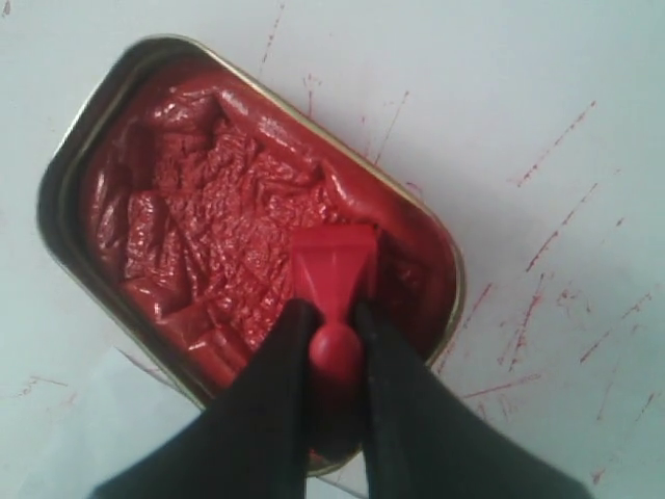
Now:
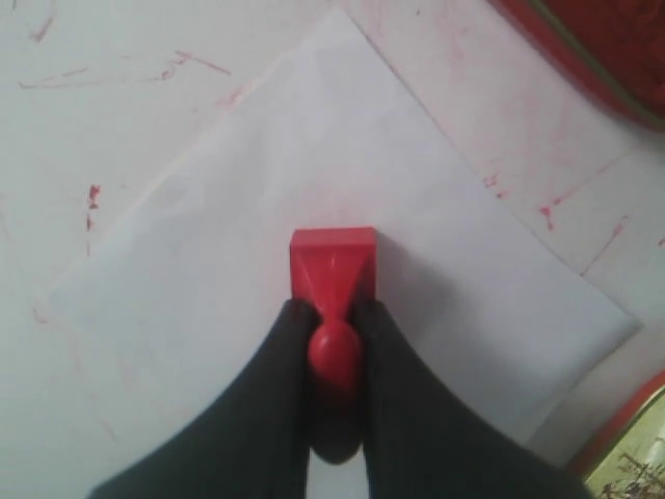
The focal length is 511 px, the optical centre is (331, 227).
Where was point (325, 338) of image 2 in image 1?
moved
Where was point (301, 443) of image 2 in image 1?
on the gripper
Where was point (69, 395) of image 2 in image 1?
out of view
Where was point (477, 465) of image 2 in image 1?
on the gripper
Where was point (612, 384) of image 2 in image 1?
out of view
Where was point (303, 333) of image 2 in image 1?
on the gripper
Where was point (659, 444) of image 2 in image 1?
out of view
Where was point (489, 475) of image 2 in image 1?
on the gripper
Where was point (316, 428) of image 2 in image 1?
on the gripper
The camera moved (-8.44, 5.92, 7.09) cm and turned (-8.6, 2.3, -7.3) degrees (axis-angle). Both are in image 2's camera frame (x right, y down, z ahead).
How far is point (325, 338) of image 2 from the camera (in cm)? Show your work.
In image 1: it moved, so can't triangulate
Depth ≈ 9.9 cm
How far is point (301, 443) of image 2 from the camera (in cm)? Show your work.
In image 1: it moves with the camera, so can't triangulate
Depth ≈ 10.2 cm
